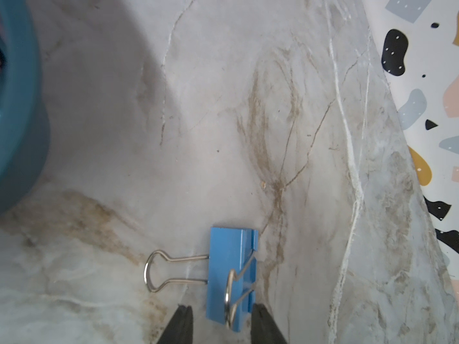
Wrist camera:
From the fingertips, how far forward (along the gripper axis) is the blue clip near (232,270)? 2.8 cm
